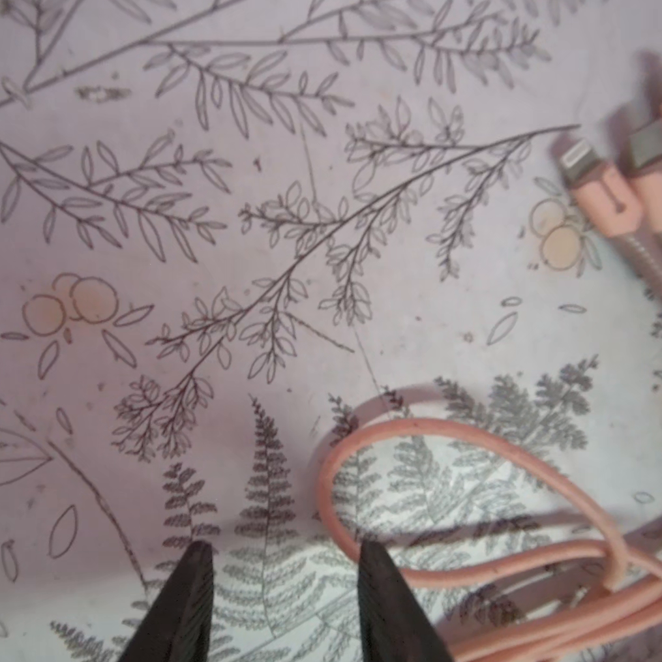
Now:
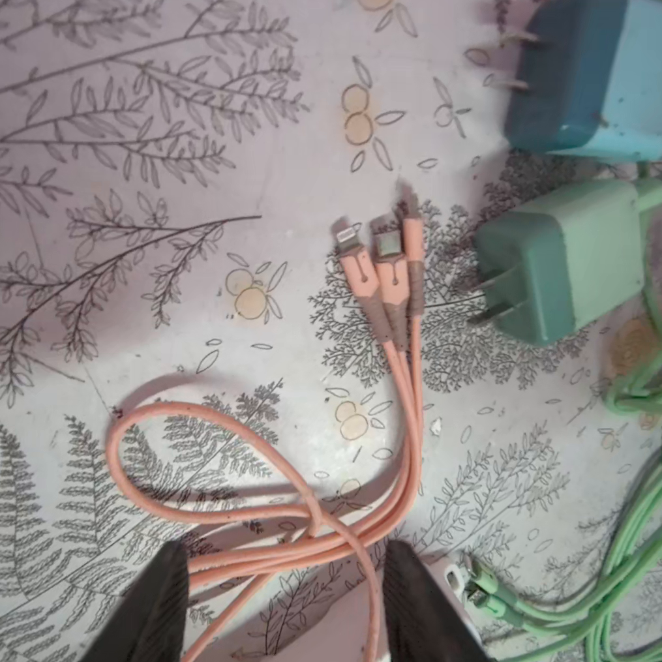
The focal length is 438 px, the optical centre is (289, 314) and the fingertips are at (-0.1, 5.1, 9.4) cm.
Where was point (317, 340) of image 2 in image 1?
[647, 300]
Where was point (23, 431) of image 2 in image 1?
[281, 414]
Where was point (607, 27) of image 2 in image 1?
out of view
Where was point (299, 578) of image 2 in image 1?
[605, 648]
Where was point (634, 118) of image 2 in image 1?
out of view
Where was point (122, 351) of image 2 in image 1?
[399, 312]
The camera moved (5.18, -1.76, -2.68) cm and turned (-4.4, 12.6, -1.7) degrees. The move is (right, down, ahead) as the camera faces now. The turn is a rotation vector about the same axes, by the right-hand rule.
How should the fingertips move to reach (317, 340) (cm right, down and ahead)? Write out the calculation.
Match in image 1: (647, 300)
Lens distortion: small
With the camera's turn undone = (647, 300) rotated by (4.4, -12.6, 1.7) degrees = (511, 278)
Parallax in x = 511 − 317 = 194 px
Pixels from centre = 511 − 289 = 222 px
Depth = (focal length × move right − pixels from centre × move ahead) ÷ parallax = (438 × 5.18 − 222 × (-2.68)) ÷ 194 = (2268.84 − (-594.96)) ÷ 194 = 2863.8 ÷ 194 = 14.8 cm
Right of the camera = (x − centre x) × depth ÷ focal length = (317 − 289) × 14.8 ÷ 438 = 0.9 cm
Down from the camera = (y − centre y) × depth ÷ focal length = (340 − 314) × 14.8 ÷ 438 = 0.9 cm
Offset = (right, down, depth) − fingertips = (0.9, 0.9, 14.8) − (-0.1, 5.1, 9.4) = (1.0, -4.2, 5.4) cm
Would closing now pinch that exact spot? no
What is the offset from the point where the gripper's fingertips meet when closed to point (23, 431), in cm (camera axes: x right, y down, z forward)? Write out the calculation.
Match in image 1: (281, 414)
Lens distortion: small
With the camera's turn undone = (281, 414) rotated by (4.4, -12.6, 1.7) degrees = (181, 380)
Parallax in x = 181 − 23 = 158 px
Pixels from centre = 181 − 289 = -108 px
Depth = (focal length × move right − pixels from centre × move ahead) ÷ parallax = (438 × 5.18 − (-108) × (-2.68)) ÷ 158 = (2268.84 − 289.44) ÷ 158 = 1979.4 ÷ 158 = 12.5 cm
Right of the camera ≈ -7.6 cm
Down from the camera ≈ 3.1 cm
Offset = (right, down, depth) − fingertips = (-7.6, 3.1, 12.5) − (-0.1, 5.1, 9.4) = (-7.5, -2.0, 3.1) cm
Would closing now pinch that exact spot? no
